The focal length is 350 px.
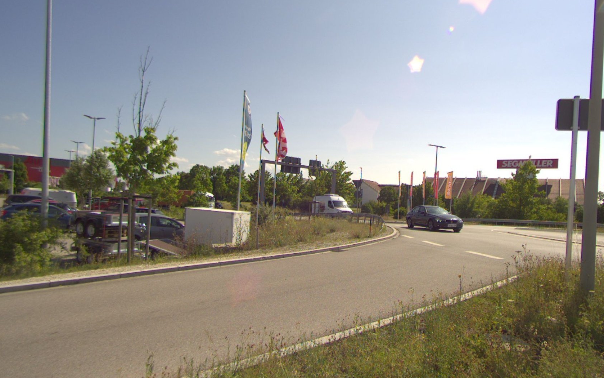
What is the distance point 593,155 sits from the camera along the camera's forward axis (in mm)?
4585

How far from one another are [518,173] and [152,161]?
52.0 metres

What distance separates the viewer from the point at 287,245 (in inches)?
444

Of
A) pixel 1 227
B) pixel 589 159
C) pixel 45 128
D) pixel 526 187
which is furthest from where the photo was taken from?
pixel 526 187

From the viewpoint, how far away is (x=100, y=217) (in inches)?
502

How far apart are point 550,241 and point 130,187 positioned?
1495 cm

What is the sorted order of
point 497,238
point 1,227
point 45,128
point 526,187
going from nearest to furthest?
point 1,227
point 45,128
point 497,238
point 526,187

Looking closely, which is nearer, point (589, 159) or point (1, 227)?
point (589, 159)

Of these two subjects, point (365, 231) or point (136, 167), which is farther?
point (365, 231)

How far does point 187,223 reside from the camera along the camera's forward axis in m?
16.0

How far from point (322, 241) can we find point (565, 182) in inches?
282

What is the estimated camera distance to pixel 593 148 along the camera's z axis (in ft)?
14.9

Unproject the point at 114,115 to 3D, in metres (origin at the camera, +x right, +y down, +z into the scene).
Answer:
(-4.86, -1.83, 9.52)

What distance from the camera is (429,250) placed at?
33.3 ft

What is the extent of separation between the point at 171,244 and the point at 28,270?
4.41 meters

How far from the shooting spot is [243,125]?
19.3 m

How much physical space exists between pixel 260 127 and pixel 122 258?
18.3 metres

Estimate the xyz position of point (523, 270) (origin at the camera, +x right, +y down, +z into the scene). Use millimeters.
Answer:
(3672, 1290, 5671)

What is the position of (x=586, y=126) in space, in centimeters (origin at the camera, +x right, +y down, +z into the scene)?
(385, -81, 464)

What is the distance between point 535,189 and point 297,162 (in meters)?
34.2

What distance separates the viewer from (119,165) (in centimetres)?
936

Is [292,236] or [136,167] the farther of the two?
[292,236]

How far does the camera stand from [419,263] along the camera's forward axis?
26.8 ft
